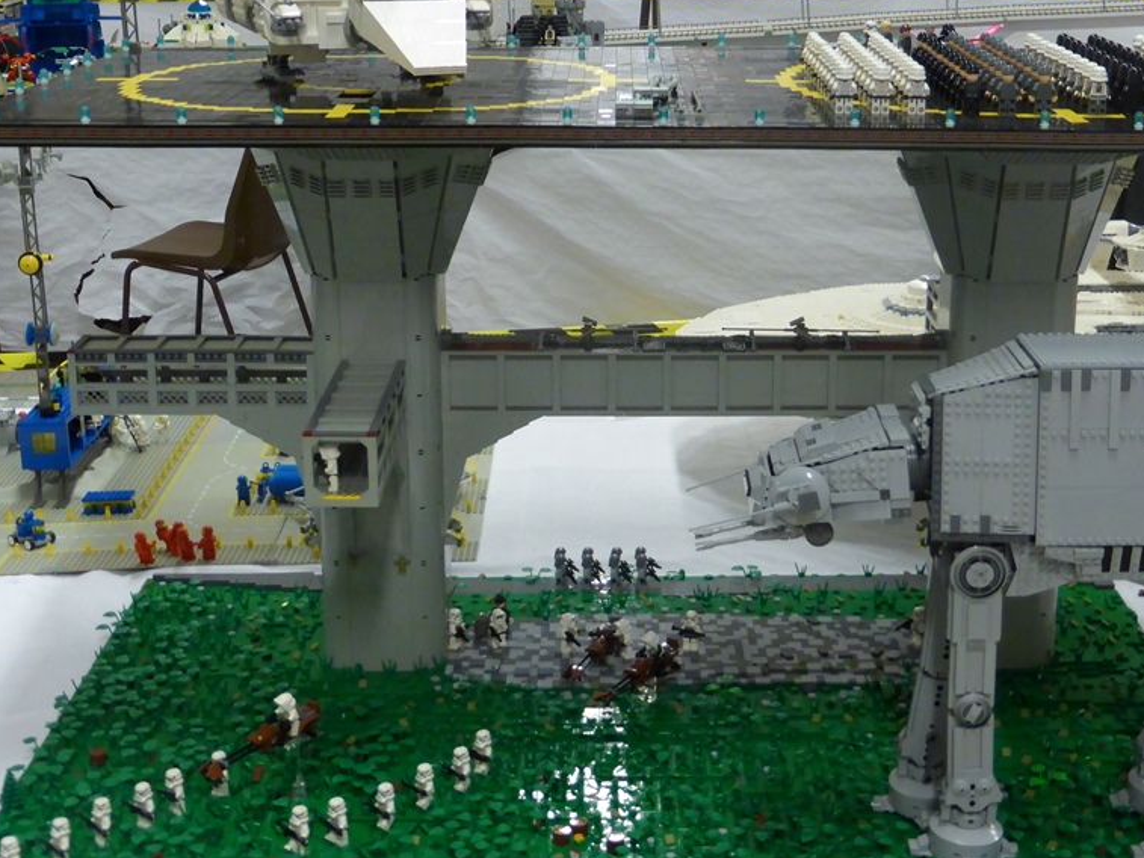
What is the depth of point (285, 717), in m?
1.632
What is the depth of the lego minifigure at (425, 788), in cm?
166.0
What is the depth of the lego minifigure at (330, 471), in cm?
164.0
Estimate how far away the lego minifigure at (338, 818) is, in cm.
160.1
